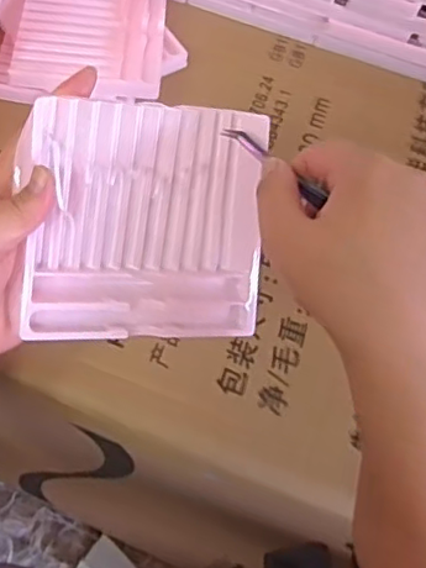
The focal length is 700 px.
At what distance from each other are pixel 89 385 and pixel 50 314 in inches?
5.22

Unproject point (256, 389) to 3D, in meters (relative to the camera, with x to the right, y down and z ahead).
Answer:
(0.027, 0.070, 0.531)

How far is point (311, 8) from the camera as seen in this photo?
2.126 feet

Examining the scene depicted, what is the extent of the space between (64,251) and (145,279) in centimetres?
5.0

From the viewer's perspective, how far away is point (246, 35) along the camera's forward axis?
0.675m

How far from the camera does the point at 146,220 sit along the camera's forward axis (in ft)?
1.305

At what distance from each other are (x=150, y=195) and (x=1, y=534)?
0.711 m

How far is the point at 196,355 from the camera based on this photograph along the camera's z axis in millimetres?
531

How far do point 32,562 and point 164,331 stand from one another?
0.650 m

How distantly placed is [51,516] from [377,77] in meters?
0.689

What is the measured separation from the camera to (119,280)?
0.398 meters

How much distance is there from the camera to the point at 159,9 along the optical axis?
0.619 metres

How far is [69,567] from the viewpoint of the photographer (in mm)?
952

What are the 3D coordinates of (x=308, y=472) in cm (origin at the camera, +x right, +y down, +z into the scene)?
(5.8, 11.7, 50.8)

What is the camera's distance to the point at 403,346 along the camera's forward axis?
0.330m

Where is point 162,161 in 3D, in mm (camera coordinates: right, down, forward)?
(-29, -69, 388)

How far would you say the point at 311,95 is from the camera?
2.157 feet
